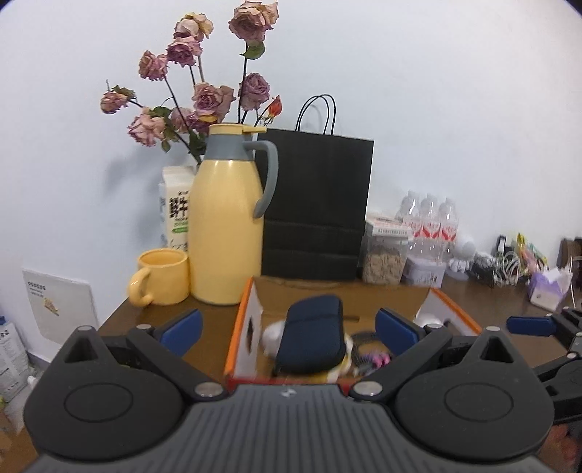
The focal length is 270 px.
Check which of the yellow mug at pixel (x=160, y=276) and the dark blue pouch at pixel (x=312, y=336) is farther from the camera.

yellow mug

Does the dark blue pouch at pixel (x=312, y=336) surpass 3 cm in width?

Yes

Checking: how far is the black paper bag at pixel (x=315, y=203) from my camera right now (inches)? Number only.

23.0

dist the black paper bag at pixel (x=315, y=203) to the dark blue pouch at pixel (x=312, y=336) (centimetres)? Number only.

36.3

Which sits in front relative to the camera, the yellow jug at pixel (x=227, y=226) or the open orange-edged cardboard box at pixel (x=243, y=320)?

open orange-edged cardboard box

